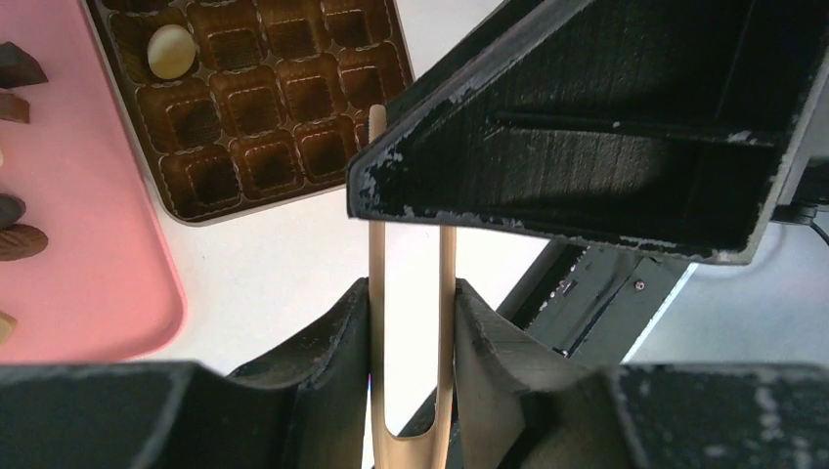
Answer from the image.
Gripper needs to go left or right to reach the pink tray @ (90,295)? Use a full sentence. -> To reach the pink tray @ (90,295), the hand has to go left.
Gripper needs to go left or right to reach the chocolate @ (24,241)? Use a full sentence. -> To reach the chocolate @ (24,241), the hand has to go left.
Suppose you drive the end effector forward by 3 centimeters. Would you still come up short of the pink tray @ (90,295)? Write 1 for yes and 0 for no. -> 1
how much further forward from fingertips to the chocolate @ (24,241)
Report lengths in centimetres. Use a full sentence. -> The fingertips would draw even with the chocolate @ (24,241) after a forward move of 9.4 centimeters.
